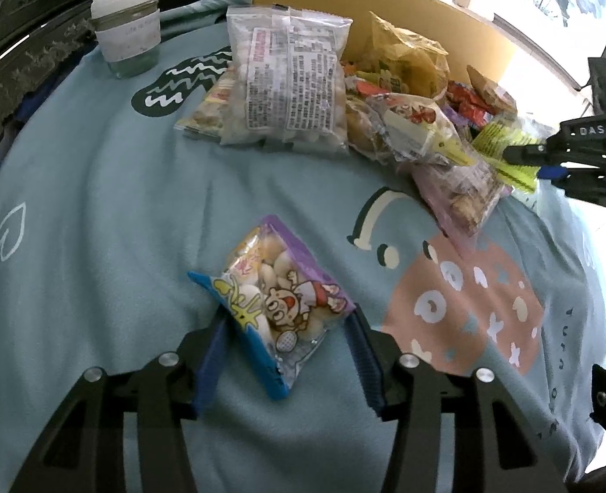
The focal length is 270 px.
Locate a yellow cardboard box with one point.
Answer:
(419, 11)

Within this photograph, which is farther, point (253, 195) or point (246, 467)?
point (253, 195)

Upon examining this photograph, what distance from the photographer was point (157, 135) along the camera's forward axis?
0.576ft

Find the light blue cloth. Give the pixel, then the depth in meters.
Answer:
[92,208], 0.136 meters

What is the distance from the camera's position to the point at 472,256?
161 millimetres

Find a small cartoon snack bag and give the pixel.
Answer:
(277, 302)

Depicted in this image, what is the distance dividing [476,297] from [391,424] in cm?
9.5

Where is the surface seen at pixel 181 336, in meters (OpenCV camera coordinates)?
(-0.057, 0.043, 0.114)

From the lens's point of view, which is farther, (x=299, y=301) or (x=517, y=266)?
(x=517, y=266)

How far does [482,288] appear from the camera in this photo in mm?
150

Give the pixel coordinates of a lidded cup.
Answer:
[127, 28]

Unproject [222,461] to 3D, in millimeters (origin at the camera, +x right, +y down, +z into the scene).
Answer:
(-34, 98, 89)

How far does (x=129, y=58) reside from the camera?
0.199m

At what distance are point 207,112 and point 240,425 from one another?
19.1 cm

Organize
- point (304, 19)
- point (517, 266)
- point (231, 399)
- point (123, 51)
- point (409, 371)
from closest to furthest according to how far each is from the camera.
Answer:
1. point (409, 371)
2. point (231, 399)
3. point (304, 19)
4. point (517, 266)
5. point (123, 51)

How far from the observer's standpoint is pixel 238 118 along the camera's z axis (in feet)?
0.501

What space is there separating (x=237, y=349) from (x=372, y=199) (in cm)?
12.1

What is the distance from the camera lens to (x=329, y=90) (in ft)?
0.491

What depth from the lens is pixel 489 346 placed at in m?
0.130

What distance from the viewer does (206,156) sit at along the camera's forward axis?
0.169 m

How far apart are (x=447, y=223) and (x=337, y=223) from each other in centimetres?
8.1
